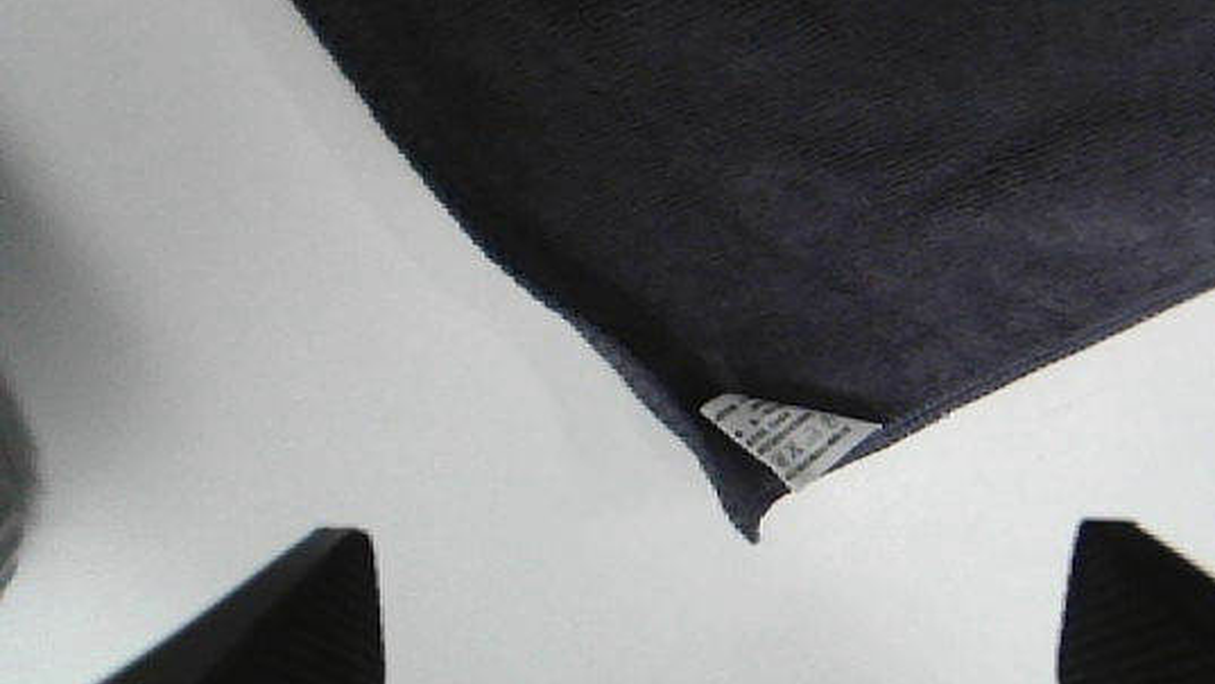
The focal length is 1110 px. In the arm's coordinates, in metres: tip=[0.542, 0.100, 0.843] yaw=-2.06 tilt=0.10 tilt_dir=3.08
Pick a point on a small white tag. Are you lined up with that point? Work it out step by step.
Small white tag: at (797, 440)
Where the gripper would land: (690, 231)
Error right in the image ≈ 0.023 m
Error up in the image ≈ -0.042 m
Image right, in the arm's axes = (cos(yaw), sin(yaw)) = (cos(-2.06), sin(-2.06)) = (-0.470, -0.883)
Image up, in the arm's axes = (-sin(yaw), cos(yaw)) = (0.883, -0.470)
Move = error right × image right + error up × image up = 0.023 × (-0.470, -0.883) + (-0.042) × (0.883, -0.470) = (-0.048, -0.001) m
Target = tip + move = (0.542, 0.100) + (-0.048, -0.001) = (0.494, 0.099) m
Length of the move = √((-0.048)² + (-0.001)²) = 0.048 m
Lined up (within 0.02 m)? 0.048 ≥ 0.02, so no
